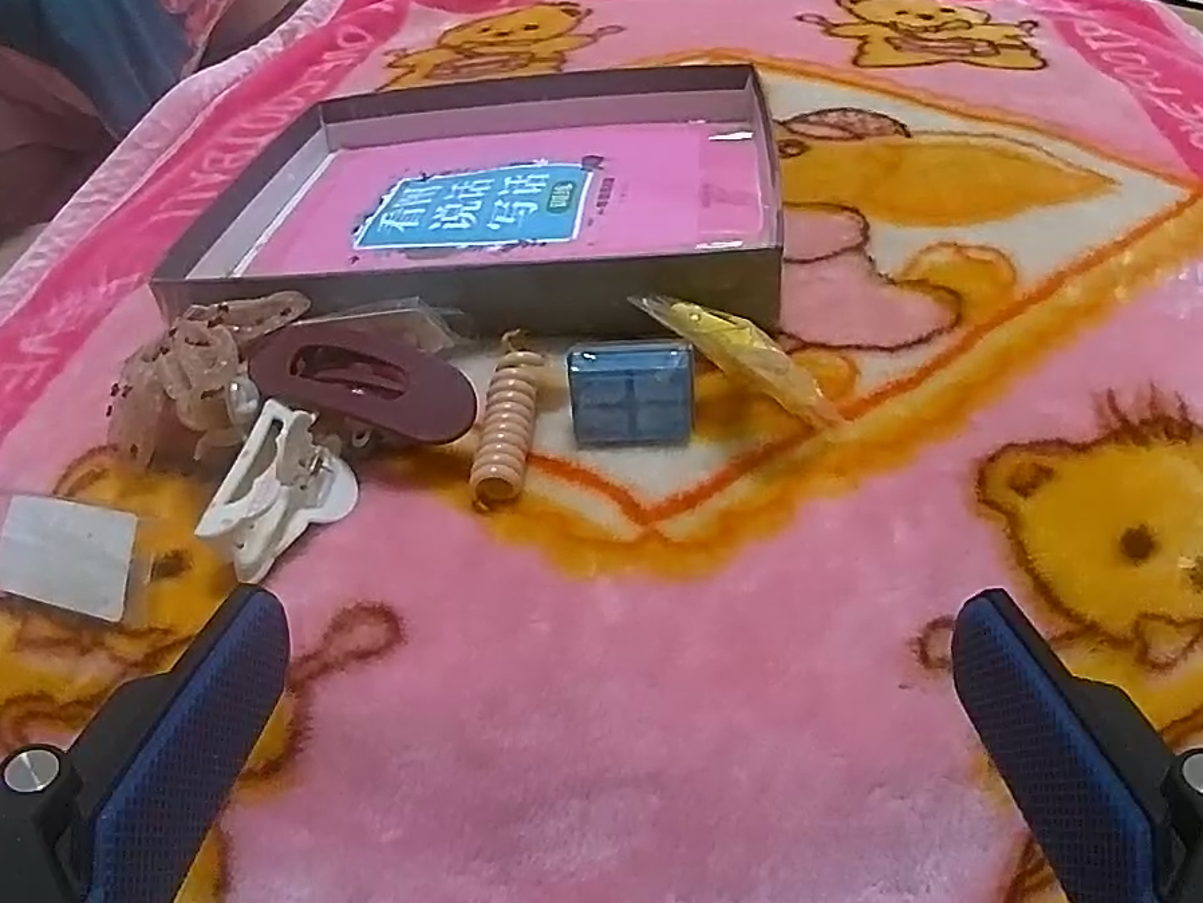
If I want to set a napkin beside the yellow packet at column 742, row 355 on the side away from the sheer beige scrunchie, which side of the yellow packet at column 742, row 355 is that in the image, right or left?
(a) right
(b) left
a

After exchanging the two side halves of this picture, would the right half contain the maroon hair clip?
(a) no
(b) yes
b

If the sheer beige scrunchie gets towed away from the middle of the image, which side goes last, right or left?
(a) left
(b) right
b

For someone standing across from the camera and looking straight back at it, is the maroon hair clip to the left or right of the yellow packet at column 742, row 355?
(a) left
(b) right
b

